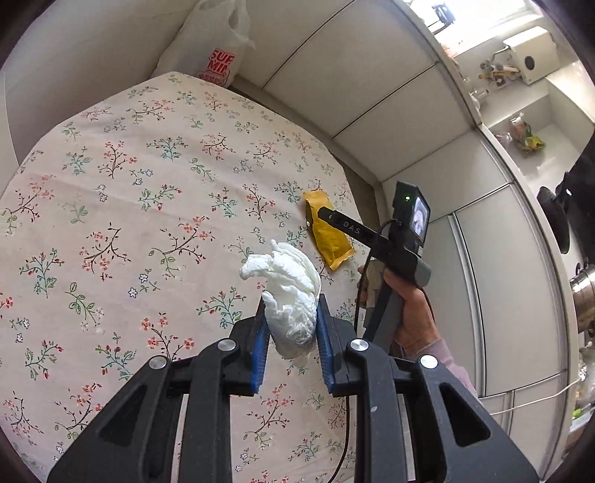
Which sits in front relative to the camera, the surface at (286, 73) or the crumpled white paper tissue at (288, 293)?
crumpled white paper tissue at (288, 293)

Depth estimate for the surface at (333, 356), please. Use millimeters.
74

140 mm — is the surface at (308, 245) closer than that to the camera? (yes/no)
No

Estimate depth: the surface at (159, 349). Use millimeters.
169

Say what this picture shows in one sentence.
A gripper with two black jaws is holding a crumpled white tissue over a floral tablecloth, while a person's hand holds another black device nearby.

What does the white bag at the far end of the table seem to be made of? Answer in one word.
Plastic

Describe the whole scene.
A black gripper holds a crumpled white tissue above a table covered with a floral cloth, with a yellow packet and a white bag also on or near the table. To the right, a hand holds a black device with a small screen. Behind it are pale cabinets and a cluttered counter in what looks like a kitchen.

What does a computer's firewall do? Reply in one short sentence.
It filters network traffic to block unwanted connections.

